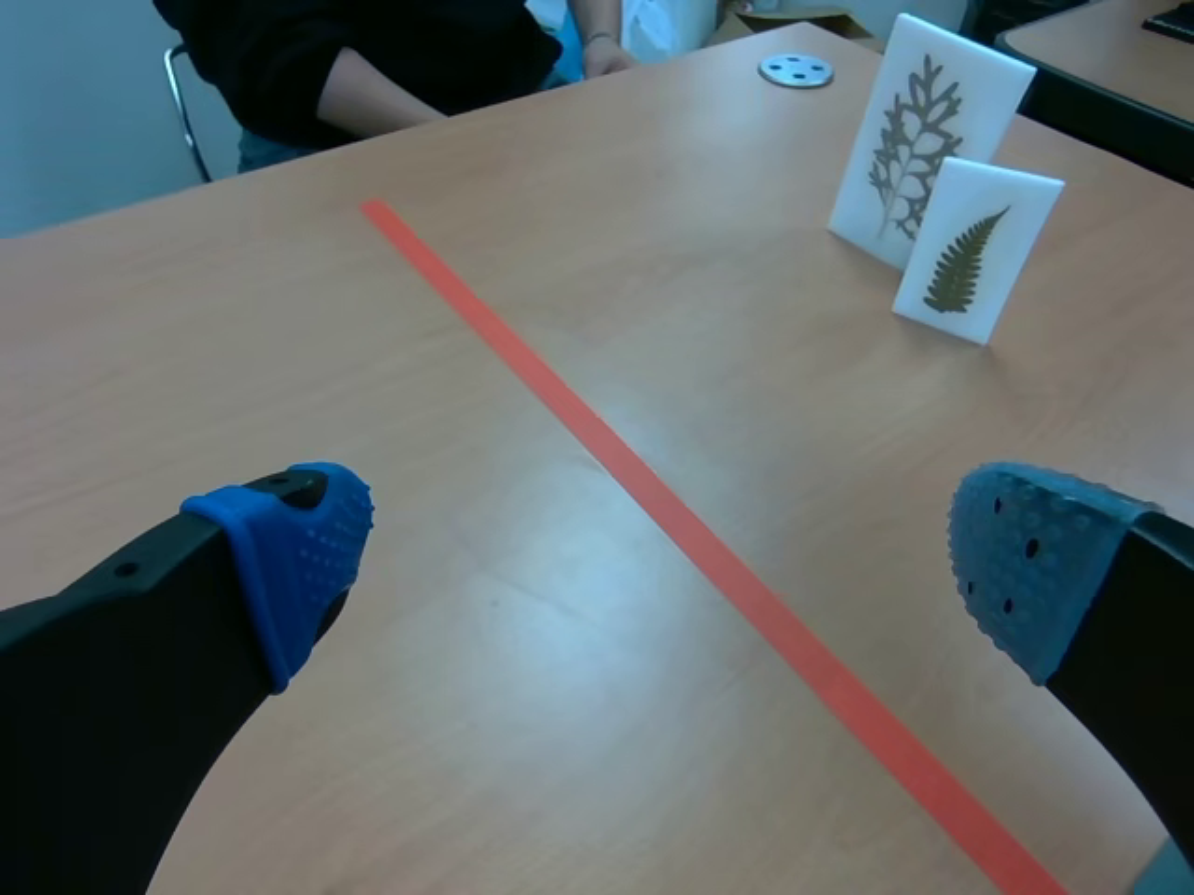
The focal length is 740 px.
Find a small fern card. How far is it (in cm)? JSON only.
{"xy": [984, 215], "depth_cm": 42.7}
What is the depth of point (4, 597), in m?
0.333
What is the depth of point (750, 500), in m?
0.386
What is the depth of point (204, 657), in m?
0.080
